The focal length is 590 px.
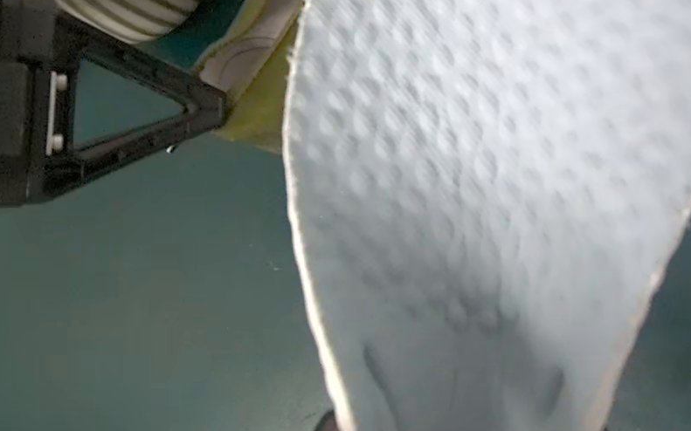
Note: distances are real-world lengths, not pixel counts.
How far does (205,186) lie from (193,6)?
105mm

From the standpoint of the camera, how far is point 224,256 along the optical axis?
0.343m

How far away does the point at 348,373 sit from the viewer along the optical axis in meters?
0.083

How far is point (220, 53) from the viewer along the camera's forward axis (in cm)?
28.5

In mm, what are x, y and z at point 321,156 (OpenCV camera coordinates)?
(-3, -8, 81)

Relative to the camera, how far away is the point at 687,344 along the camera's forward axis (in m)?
0.222

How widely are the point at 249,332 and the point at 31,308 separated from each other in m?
0.168

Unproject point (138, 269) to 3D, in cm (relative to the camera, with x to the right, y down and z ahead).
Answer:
(-11.6, 2.5, 37.3)

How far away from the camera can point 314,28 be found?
0.079 metres

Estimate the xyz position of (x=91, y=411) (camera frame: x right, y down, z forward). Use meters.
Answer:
(-0.136, 0.097, 0.372)

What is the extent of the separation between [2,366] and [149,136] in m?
0.242

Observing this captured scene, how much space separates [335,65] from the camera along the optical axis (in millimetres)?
79

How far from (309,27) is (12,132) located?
0.167 metres

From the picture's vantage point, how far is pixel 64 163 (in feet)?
0.741

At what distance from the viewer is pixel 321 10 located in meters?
0.079

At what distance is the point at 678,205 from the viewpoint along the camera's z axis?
0.231ft

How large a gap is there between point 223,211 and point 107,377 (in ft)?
0.354
